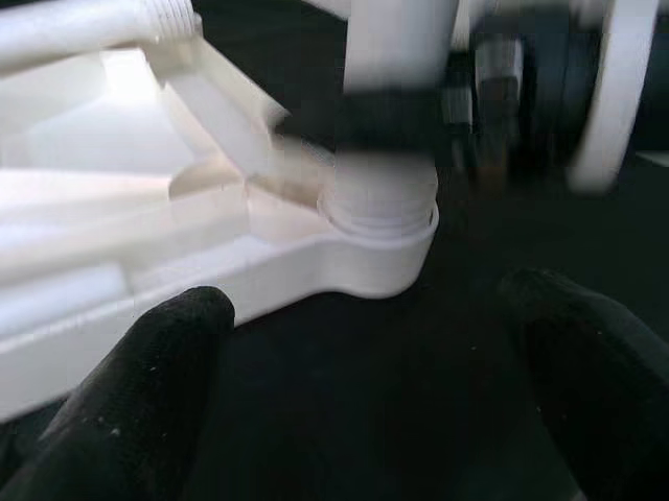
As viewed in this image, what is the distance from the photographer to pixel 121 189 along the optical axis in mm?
190

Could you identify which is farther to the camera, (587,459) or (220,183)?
(220,183)

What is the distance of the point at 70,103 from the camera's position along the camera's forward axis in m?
0.301

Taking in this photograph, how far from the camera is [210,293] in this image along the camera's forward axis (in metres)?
0.094

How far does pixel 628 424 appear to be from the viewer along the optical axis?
6.1 cm

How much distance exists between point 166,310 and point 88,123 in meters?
0.274

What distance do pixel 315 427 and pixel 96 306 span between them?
0.097 metres

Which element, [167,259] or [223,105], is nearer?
[167,259]

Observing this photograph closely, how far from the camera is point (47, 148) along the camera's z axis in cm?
26.0

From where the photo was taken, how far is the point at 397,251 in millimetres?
181

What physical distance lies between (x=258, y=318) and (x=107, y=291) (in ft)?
0.213

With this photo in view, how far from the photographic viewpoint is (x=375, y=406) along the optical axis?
17.4 centimetres

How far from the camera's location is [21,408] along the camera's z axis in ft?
0.461

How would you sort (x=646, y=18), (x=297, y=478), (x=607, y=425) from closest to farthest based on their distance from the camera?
(x=607, y=425) < (x=646, y=18) < (x=297, y=478)

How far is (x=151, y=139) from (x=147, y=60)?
95 mm

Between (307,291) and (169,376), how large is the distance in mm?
126

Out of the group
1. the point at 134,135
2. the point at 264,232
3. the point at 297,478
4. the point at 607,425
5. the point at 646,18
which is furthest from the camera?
the point at 134,135

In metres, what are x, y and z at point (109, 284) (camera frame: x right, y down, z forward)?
(-0.094, 0.013, 0.170)

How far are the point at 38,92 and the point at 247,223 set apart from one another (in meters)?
0.202

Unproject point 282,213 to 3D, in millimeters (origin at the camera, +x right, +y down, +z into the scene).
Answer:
(-25, -18, 189)

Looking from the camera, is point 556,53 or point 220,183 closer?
point 556,53

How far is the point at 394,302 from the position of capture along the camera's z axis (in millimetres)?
215

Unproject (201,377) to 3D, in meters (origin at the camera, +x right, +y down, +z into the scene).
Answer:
(-0.025, 0.023, 0.077)
